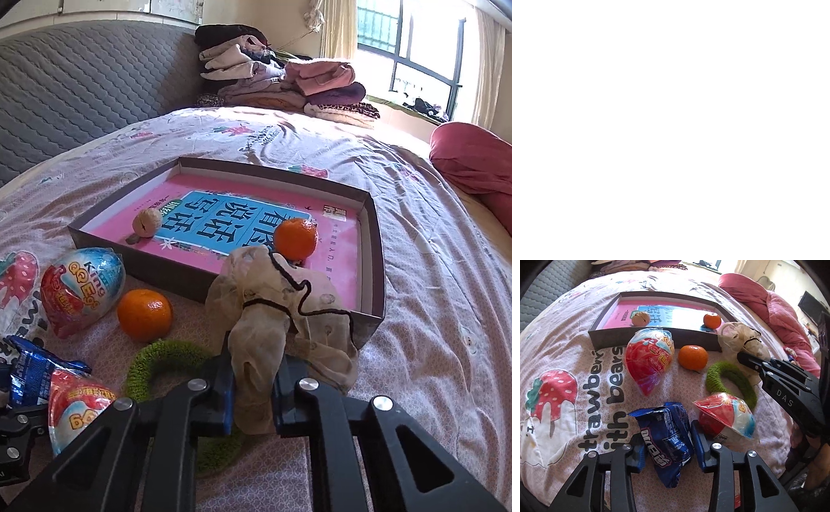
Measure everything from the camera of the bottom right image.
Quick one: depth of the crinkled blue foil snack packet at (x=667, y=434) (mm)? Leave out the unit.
83
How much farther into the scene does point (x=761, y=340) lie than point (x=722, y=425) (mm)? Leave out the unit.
209
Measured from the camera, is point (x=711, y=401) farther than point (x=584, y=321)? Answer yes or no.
No
